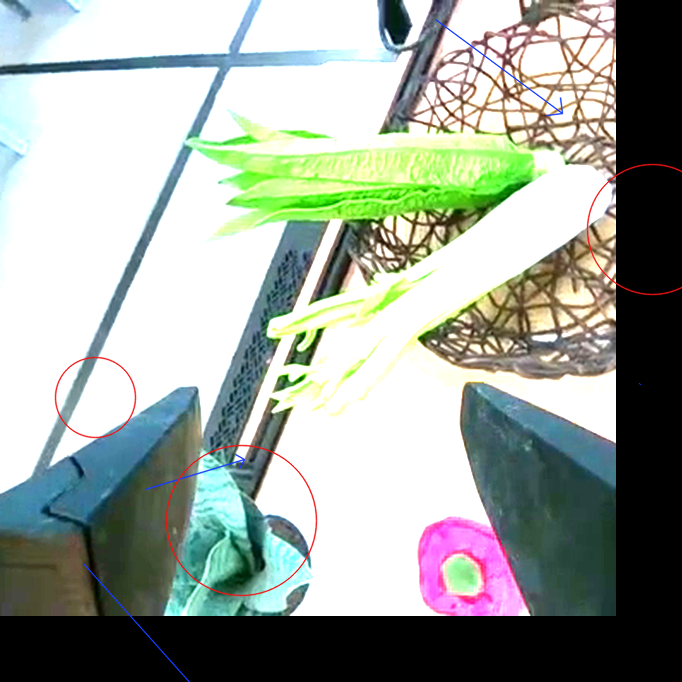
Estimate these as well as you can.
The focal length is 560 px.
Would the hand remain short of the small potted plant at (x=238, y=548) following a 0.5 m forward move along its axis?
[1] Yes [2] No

2

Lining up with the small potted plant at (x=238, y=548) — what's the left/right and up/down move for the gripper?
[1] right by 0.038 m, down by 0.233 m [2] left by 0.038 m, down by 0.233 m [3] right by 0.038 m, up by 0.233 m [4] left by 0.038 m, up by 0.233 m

2

